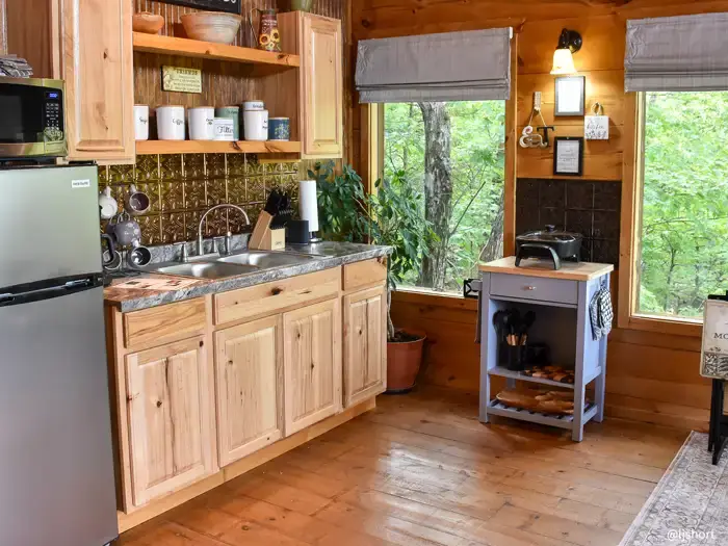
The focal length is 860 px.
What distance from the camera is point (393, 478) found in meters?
3.55

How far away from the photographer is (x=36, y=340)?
2.61 meters

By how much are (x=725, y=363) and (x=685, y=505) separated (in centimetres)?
71

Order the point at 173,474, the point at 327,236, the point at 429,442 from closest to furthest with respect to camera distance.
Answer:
the point at 173,474 < the point at 429,442 < the point at 327,236

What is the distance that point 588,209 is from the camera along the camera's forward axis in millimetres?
4254

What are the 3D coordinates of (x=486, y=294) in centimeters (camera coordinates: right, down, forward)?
(59, 10, 416)

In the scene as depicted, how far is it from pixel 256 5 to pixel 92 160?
149 cm

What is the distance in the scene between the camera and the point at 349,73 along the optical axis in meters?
4.86

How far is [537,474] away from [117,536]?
1.69 m

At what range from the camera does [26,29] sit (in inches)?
117

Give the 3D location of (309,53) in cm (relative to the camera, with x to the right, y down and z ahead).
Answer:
(-26, -103, 406)

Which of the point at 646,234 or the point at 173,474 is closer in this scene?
the point at 173,474

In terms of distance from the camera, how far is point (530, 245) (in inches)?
159

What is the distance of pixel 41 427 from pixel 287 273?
50.1 inches

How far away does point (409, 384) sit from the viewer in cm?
474

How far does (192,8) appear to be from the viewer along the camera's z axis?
3.84m

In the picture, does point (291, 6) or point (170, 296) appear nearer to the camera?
point (170, 296)

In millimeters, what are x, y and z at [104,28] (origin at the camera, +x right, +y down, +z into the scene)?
(-926, -872, 3071)

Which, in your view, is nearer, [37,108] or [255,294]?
[37,108]

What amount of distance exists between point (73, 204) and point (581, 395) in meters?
2.39

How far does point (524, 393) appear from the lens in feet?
14.5

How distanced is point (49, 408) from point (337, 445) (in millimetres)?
1570

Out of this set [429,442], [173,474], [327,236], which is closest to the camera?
[173,474]
